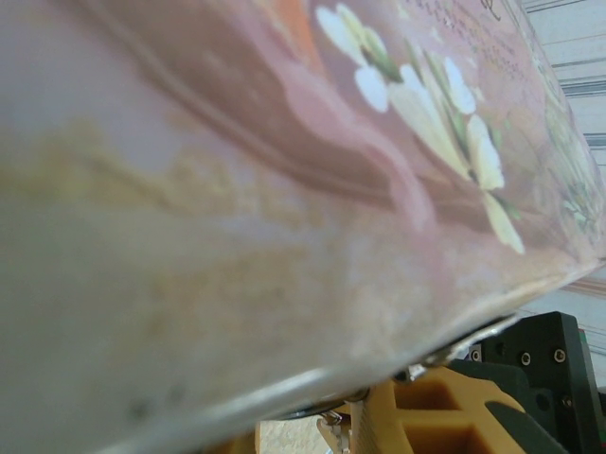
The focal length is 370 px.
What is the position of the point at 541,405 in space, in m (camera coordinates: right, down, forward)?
(0.091, 0.068, 0.137)

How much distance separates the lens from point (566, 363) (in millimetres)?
137

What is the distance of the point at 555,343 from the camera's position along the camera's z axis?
5.63 inches

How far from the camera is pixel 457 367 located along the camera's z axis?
13.3cm

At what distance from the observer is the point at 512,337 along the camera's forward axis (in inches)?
6.35

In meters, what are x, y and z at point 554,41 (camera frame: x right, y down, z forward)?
(0.347, -0.250, 0.496)

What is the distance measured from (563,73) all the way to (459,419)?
23.92 inches

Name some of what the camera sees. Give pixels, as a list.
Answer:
- tin (284, 142)

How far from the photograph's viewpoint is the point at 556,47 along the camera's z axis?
19.59 inches

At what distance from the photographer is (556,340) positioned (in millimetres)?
143

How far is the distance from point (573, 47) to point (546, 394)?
0.534m

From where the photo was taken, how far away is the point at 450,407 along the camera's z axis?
0.062 meters

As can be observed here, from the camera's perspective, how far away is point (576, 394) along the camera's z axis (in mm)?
133

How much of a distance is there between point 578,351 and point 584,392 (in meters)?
0.015

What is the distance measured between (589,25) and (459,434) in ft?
2.011
